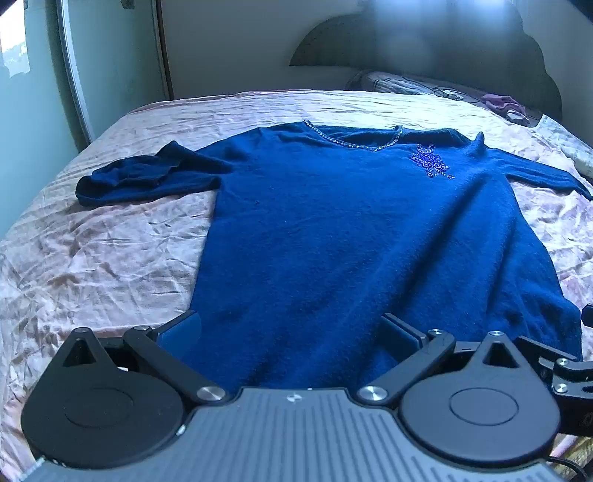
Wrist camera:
Query: Estimate the distance from the camera to point column 146, row 162. Tell me briefly.
Result: Approximately 36.9 centimetres.
Query: Estimate the distance from the camera to the wrinkled pink sheet at column 111, row 252. Tell me briefly.
Result: Approximately 24.6 centimetres.
Query: Estimate the distance from the camera to the dark blue sweater at column 334, row 230. Tell me briefly.
Result: Approximately 25.4 centimetres.
Query: Estimate the distance from the camera to point column 339, row 86. Tell me briefly.
Result: Approximately 133.8 centimetres.
Query: Estimate the distance from the camera to point column 390, row 42. Tell me briefly.
Result: Approximately 111.9 centimetres.
Query: Estimate the distance from the camera to point column 305, row 226. Tell me briefly.
Result: Approximately 25.9 centimetres.
Query: What's the distance from my viewpoint to point column 300, row 241? Tell me briefly.
Result: Close to 24.4 centimetres.
